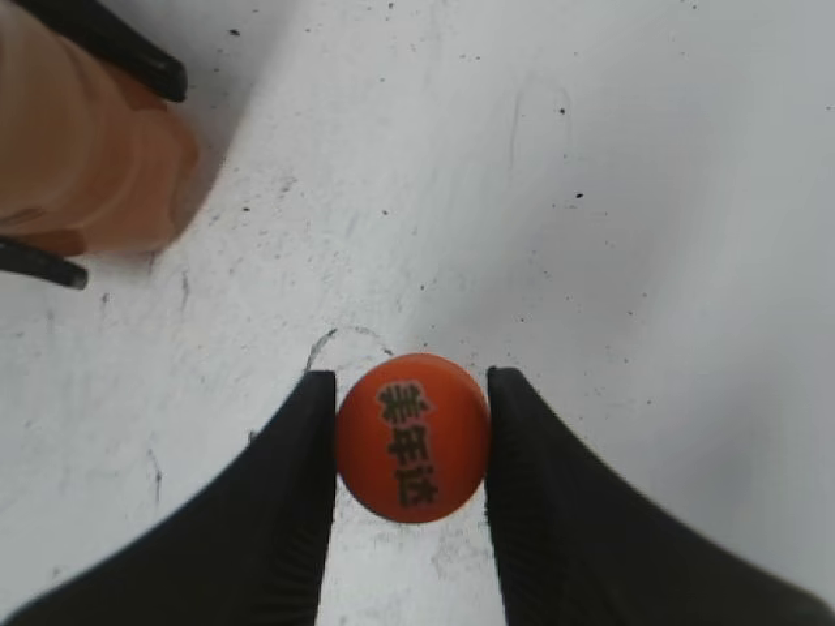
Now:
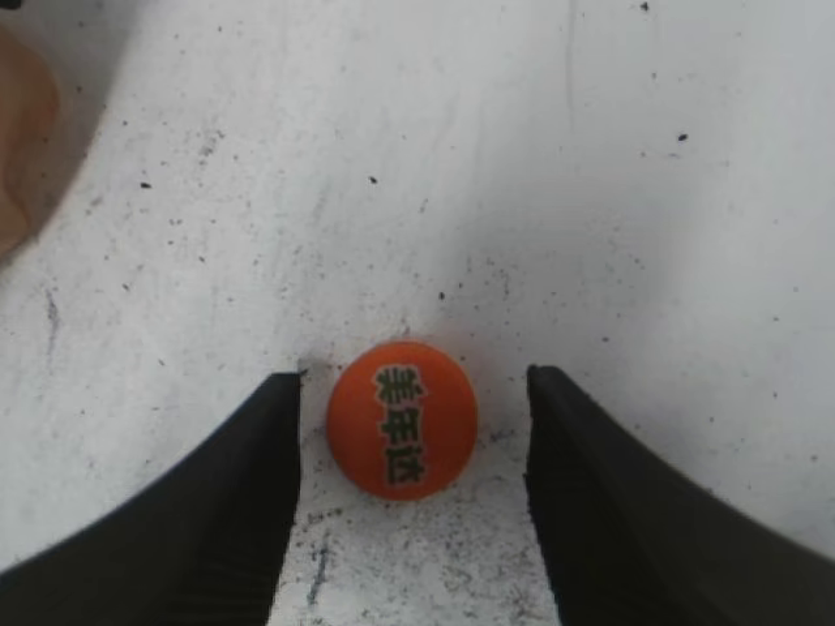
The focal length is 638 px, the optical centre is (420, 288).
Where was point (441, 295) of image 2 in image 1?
[422, 287]
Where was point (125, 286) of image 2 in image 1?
[231, 270]
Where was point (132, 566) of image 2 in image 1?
on the gripper
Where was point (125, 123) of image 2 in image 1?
[236, 169]
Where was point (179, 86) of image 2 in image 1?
[270, 148]
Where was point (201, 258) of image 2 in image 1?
[277, 256]
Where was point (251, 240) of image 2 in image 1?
[307, 246]
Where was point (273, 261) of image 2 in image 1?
[320, 260]
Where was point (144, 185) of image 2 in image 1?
[245, 209]
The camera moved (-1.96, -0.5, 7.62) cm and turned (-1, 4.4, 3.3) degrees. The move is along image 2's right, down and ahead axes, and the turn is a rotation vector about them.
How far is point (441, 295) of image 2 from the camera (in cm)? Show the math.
Match in image 1: (422, 287)
Lens distortion: small
Corrected for the turn = (422, 287) rotated by (1, -4.4, -3.3) degrees = (373, 277)
Shift in x = 373 − 441 = -68 px
Pixels from centre = 373 − 420 = -47 px
Depth = (focal length × move right − pixels from centre × move ahead) / shift = (638 × (-1.96) − (-47) × 7.62) / (-68) = (-1250.48 − (-358.14)) / (-68) = -892.34 / (-68) = 13.1 cm
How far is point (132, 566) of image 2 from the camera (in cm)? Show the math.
Match in image 1: it moves with the camera, so can't triangulate
Depth by eye ≈ 6.5 cm
